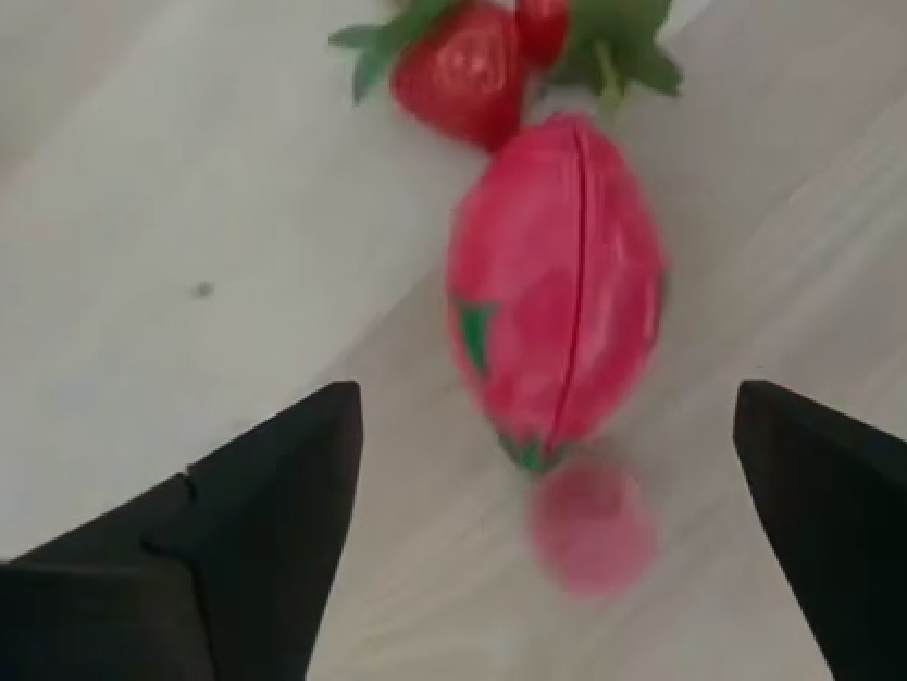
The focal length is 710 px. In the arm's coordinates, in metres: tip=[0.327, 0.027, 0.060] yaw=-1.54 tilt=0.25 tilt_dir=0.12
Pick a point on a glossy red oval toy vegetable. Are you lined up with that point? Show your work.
Glossy red oval toy vegetable: at (555, 290)
Where the gripper would land: (547, 381)
Error right in the picture ~ 0.002 m
Error up in the picture ~ 0.018 m
Picture right, in the arm's axes = (cos(yaw), sin(yaw)) = (cos(-1.54), sin(-1.54)) = (0.031, -1.000)
Picture up, in the arm's axes = (-sin(yaw), cos(yaw)) = (1.000, 0.031)
Move = error right * picture right + error up * picture up = 0.002 * (0.031, -1.000) + 0.018 * (1.000, 0.031) = (0.018, -0.001) m
Goal = tip + move = (0.327, 0.027) + (0.018, -0.001) = (0.345, 0.026) m
Length of the move = sqrt(0.018**2 + (-0.001)**2) = 0.018 m
Lined up (within 0.02 m)? 0.018 < 0.02, so yes
